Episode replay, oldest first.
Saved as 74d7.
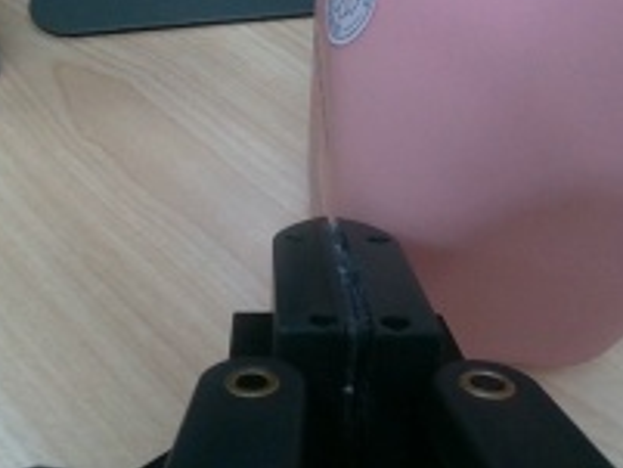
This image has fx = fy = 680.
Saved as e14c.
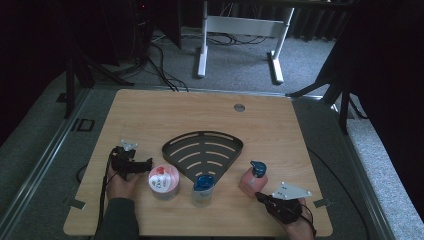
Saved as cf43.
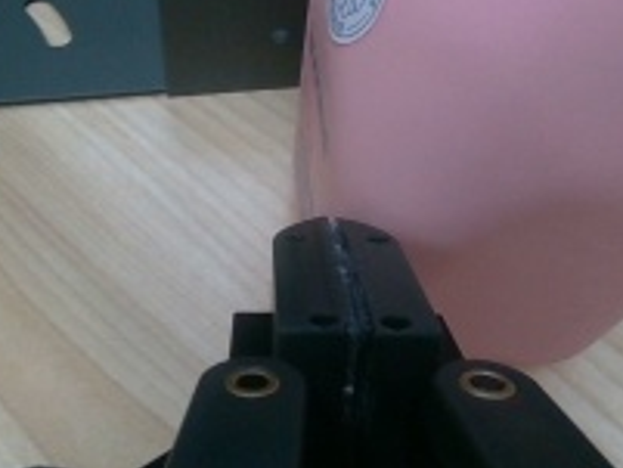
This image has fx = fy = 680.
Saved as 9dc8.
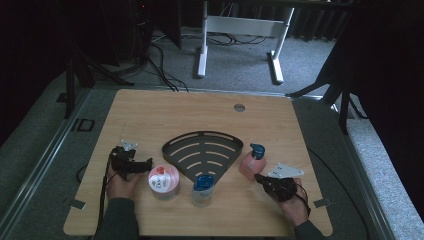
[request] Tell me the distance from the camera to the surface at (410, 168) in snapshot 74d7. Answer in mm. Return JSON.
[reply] {"estimate_mm": 97}
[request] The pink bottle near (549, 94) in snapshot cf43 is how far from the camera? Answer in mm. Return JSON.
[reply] {"estimate_mm": 87}
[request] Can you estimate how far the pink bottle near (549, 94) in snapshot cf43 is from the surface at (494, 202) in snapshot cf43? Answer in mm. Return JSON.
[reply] {"estimate_mm": 17}
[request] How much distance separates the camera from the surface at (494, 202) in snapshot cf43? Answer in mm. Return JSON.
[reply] {"estimate_mm": 96}
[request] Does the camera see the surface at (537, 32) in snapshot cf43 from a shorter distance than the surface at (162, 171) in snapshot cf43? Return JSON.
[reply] {"estimate": true}
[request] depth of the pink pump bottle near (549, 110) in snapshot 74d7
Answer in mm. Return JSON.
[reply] {"estimate_mm": 106}
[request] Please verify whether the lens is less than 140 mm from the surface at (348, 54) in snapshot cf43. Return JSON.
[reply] {"estimate": true}
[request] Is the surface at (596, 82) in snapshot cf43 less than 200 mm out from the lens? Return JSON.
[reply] {"estimate": true}
